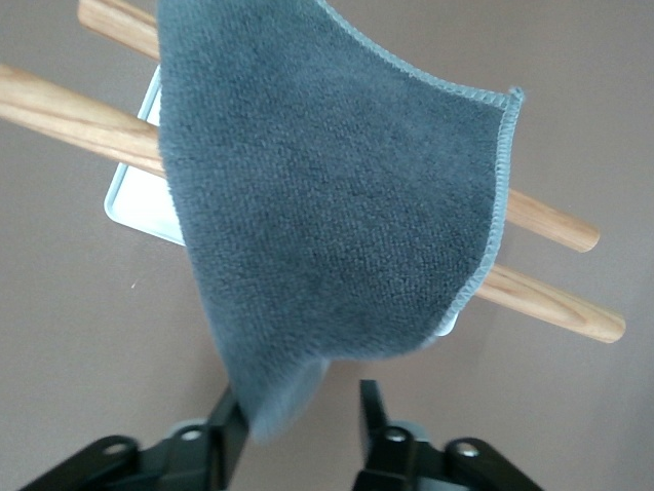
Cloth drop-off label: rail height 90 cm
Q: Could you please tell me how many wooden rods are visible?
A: There are two wooden rods.
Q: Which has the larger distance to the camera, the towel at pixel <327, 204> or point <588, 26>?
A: point <588, 26>
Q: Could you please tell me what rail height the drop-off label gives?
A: 90 cm
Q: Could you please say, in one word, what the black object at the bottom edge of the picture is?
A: Gripper
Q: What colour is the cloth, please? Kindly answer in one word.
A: Blue
